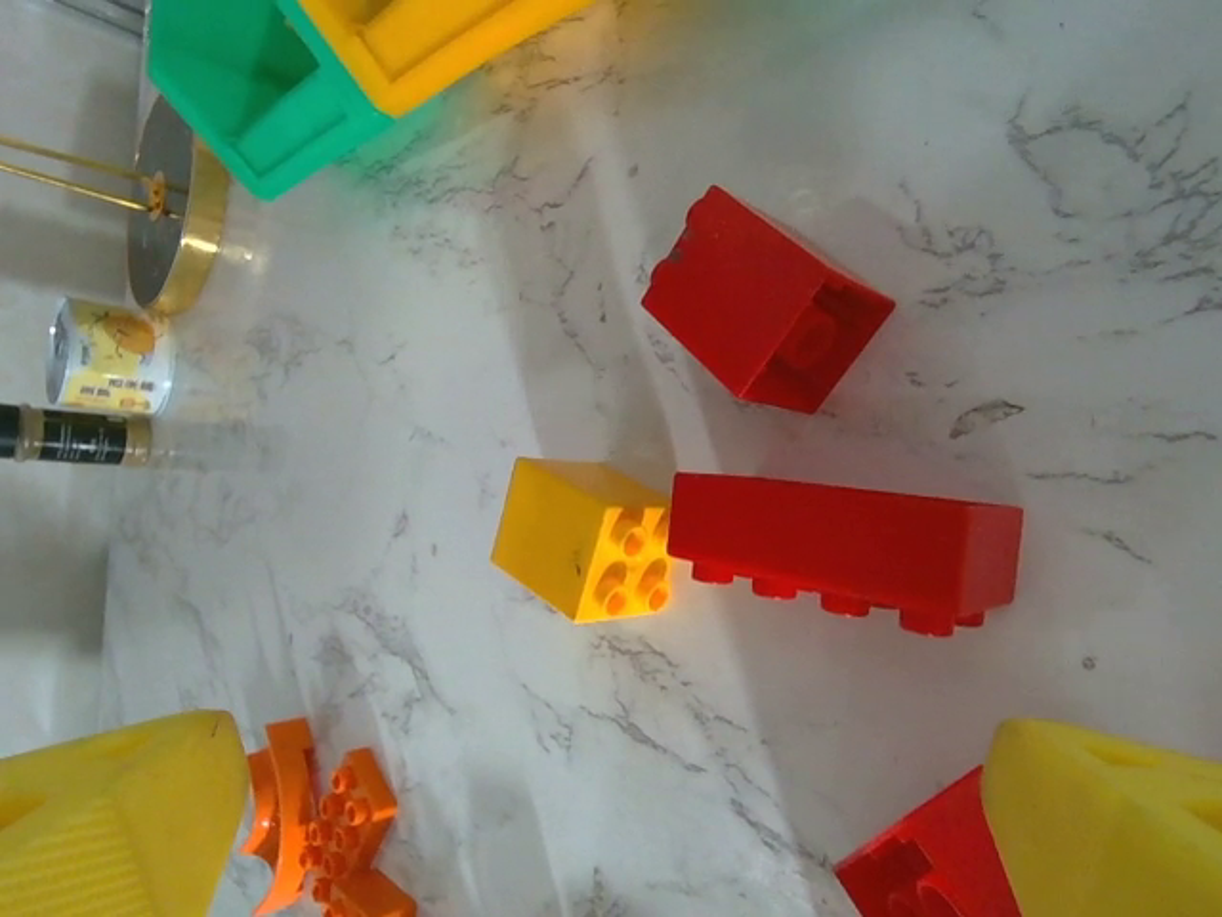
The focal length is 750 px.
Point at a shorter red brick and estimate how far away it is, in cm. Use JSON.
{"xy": [764, 300], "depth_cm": 15.4}
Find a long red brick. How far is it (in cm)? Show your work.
Pixel: (841, 551)
Endpoints: (669, 536), (1016, 576)
Apparent size = sqrt((1016 - 669)^2 + (576 - 536)^2) = 349 px
Real size: about 6.9 cm
Depth = focal length * real size / apparent size = 750 * 6.9 / 349 = 14.8 cm
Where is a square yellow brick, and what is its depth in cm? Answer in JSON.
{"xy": [581, 541], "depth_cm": 18.7}
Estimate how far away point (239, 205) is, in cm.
45.4
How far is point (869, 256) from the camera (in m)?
0.171
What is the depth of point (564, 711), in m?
0.234
